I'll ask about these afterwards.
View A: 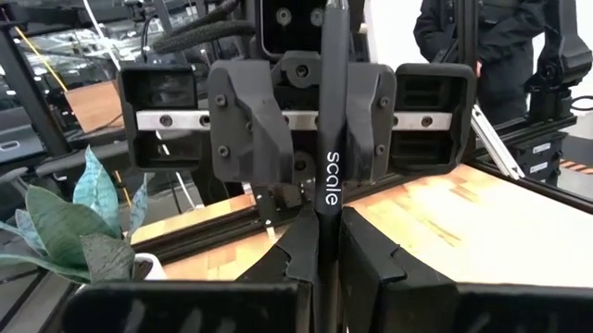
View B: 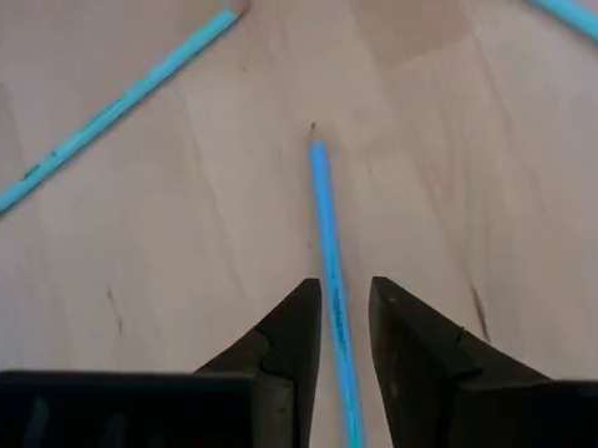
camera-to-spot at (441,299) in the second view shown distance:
177 millimetres
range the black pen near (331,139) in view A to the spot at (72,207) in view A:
266 millimetres
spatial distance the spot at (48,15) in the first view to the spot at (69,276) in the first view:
810 millimetres
